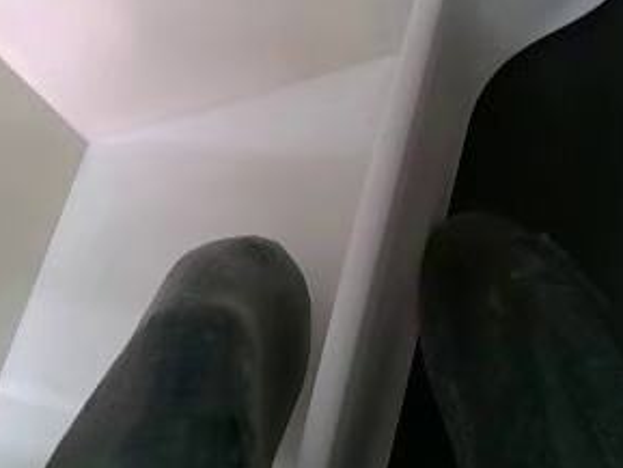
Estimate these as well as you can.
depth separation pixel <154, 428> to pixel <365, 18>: 0.065m
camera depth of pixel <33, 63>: 0.133m
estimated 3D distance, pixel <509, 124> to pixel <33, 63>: 0.072m
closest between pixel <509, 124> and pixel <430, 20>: Pixel <430, 20>
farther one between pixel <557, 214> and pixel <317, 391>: Pixel <557, 214>
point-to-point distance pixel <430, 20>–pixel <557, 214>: 0.042m
